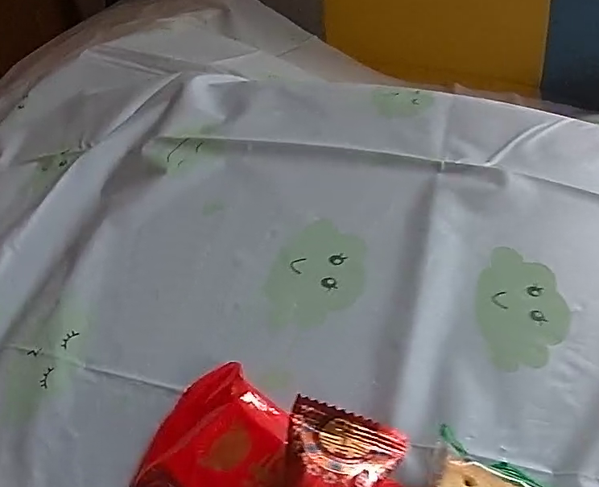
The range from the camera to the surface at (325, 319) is 8.1 in.
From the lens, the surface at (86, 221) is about 11.3 in away.
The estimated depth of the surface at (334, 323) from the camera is 8.0 in.
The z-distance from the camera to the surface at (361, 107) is 13.1 in.
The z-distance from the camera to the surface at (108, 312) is 8.8 in.
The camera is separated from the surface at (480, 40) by 29.3 in.
